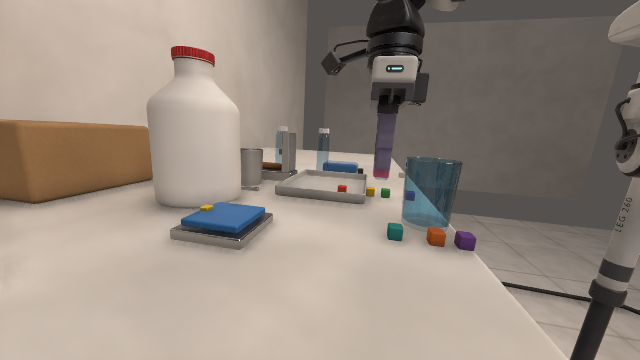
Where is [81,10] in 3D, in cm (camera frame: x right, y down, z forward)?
(-78.7, -55.9, 77.1)

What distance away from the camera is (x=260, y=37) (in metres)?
1.943

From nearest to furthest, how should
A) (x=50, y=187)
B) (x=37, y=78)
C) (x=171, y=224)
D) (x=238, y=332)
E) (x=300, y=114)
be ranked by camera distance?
(x=238, y=332)
(x=171, y=224)
(x=50, y=187)
(x=37, y=78)
(x=300, y=114)

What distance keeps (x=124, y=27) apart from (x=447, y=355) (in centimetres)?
133.5

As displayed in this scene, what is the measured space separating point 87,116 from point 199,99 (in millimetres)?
716

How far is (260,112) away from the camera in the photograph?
6.768 ft

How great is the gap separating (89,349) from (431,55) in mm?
5617

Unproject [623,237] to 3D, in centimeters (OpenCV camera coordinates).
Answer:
(71.7, 13.6, 55.3)

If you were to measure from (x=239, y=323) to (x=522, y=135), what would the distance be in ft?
19.526

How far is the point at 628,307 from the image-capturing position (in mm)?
1533

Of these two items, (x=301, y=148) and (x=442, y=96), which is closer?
(x=301, y=148)

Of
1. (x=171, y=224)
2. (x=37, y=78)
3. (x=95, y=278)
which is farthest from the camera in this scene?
(x=37, y=78)

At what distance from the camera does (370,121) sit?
198.80 inches

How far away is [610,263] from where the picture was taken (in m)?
0.572

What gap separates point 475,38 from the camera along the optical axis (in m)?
4.380

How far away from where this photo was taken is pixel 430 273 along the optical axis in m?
0.279

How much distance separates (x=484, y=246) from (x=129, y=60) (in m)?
3.054

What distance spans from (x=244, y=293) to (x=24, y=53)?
984mm

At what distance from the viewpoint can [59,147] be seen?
45.5 cm

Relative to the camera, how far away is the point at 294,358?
6.55 inches

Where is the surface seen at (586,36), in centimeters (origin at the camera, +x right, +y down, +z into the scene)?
(460.8, -248.1, 404.3)

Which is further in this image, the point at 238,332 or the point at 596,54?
the point at 596,54

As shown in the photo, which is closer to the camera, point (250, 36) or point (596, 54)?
point (250, 36)
